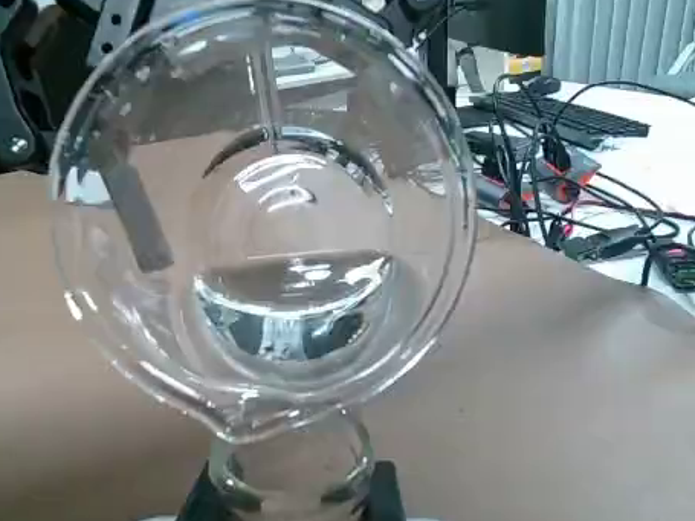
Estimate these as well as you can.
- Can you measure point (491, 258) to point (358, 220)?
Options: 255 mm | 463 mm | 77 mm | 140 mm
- 463 mm
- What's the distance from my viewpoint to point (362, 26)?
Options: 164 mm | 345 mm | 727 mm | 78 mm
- 164 mm
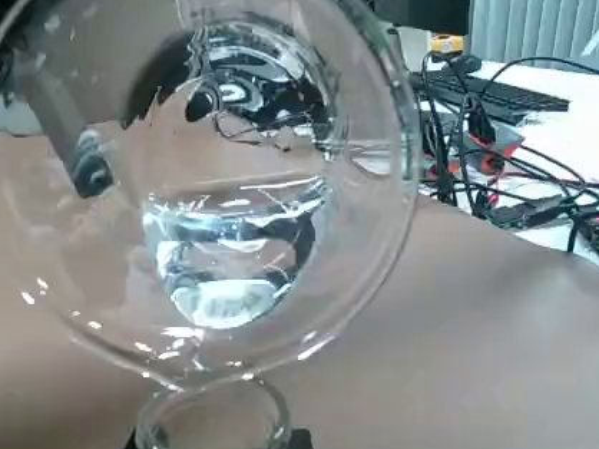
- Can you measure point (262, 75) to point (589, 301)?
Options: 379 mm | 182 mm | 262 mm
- 379 mm
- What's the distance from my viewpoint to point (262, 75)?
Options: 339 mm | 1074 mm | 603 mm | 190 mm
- 190 mm
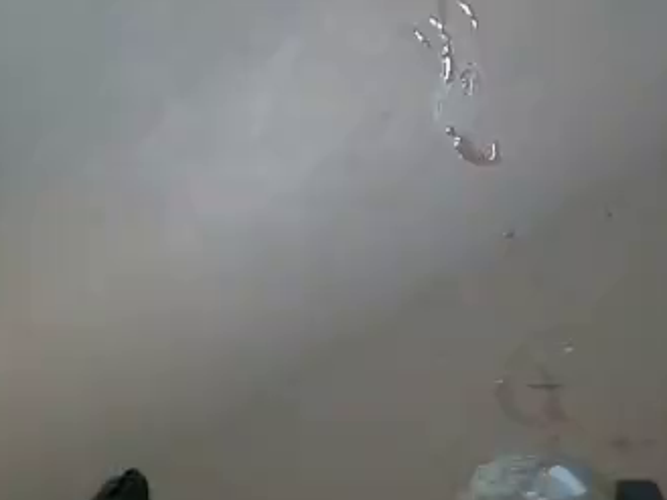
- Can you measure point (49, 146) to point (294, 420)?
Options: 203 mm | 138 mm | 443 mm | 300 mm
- 300 mm
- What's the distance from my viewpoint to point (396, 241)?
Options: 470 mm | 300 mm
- 470 mm
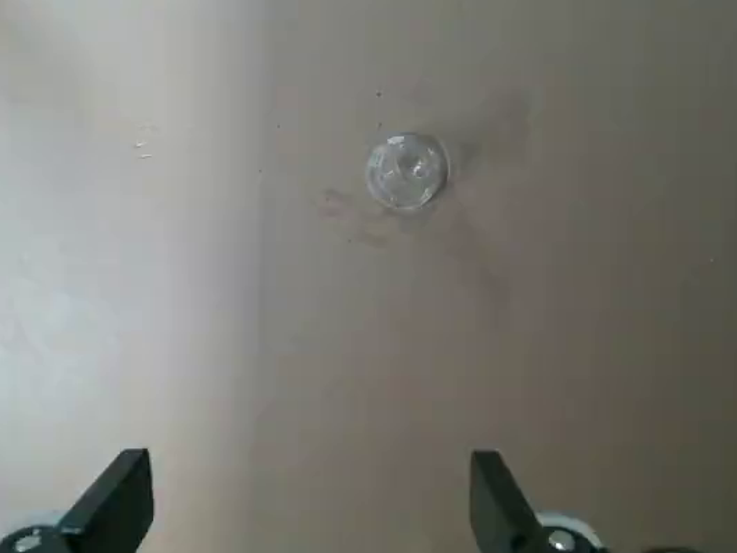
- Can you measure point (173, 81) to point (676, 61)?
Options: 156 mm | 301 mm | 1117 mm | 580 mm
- 580 mm
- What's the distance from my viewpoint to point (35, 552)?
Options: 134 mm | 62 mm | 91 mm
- 91 mm
